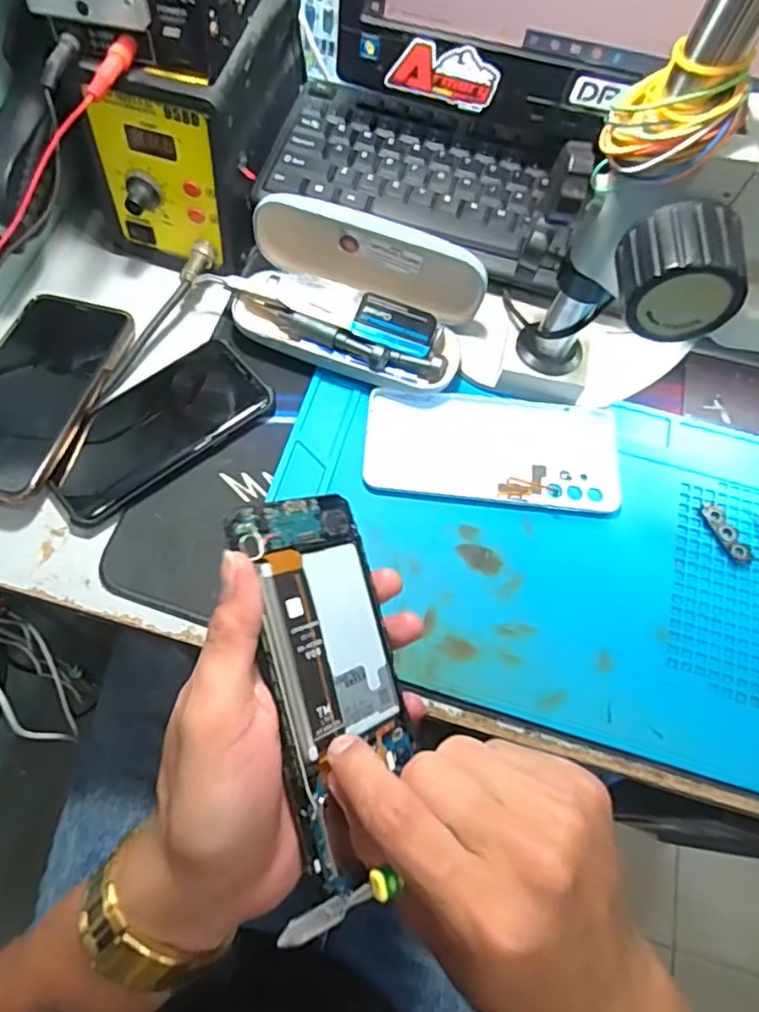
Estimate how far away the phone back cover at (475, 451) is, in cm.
41.0
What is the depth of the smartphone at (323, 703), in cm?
26.7
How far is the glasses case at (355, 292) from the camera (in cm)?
41.3
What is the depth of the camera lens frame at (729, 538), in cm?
39.0
